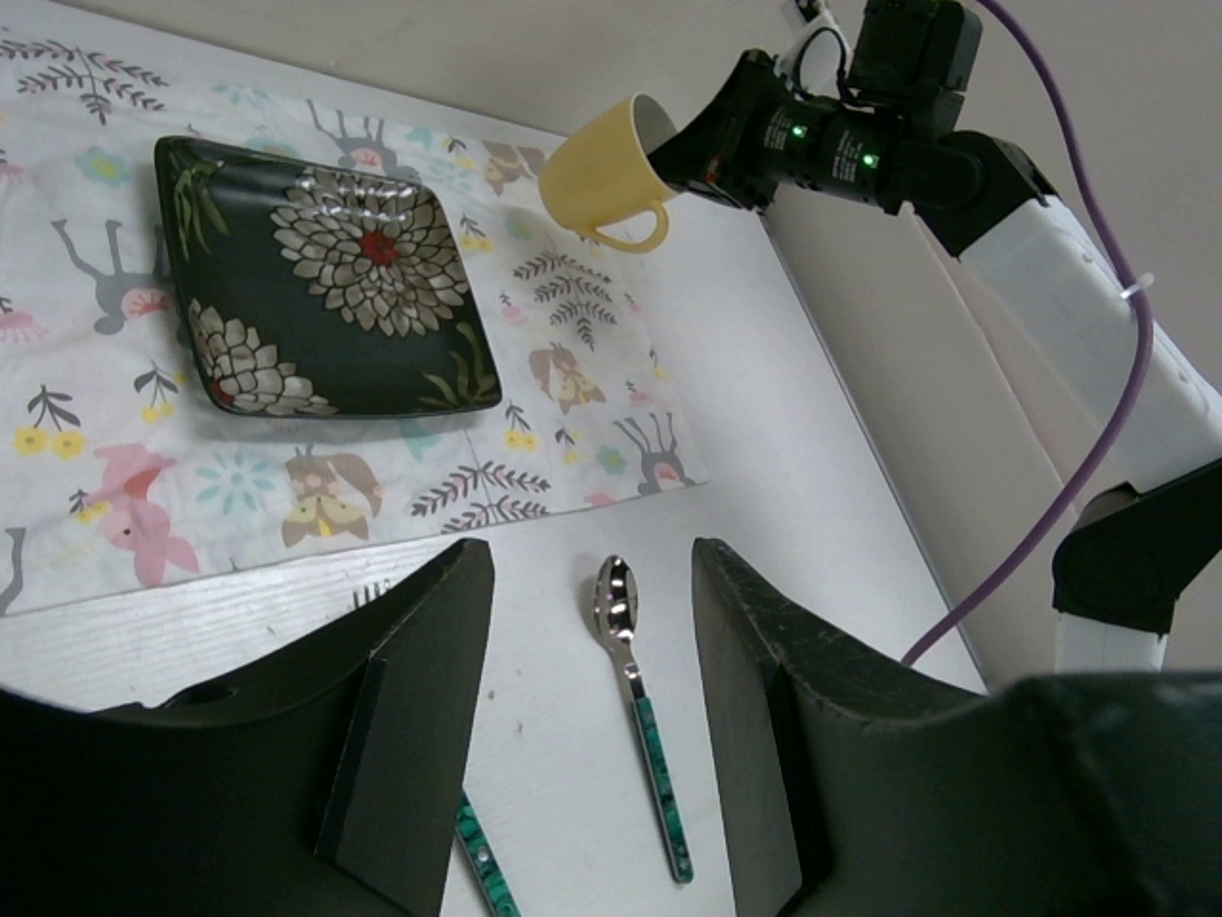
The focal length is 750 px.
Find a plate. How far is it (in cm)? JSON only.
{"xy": [319, 277], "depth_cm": 48.7}
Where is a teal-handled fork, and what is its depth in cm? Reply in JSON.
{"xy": [478, 851], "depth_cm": 39.4}
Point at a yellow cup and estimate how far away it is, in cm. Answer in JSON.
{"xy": [600, 180], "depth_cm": 57.5}
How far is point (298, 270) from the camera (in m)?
0.479
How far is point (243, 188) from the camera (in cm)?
47.0
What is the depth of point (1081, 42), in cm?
72.0
